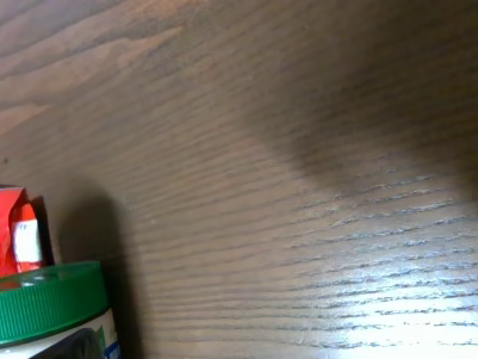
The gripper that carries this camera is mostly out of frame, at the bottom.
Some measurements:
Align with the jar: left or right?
Left
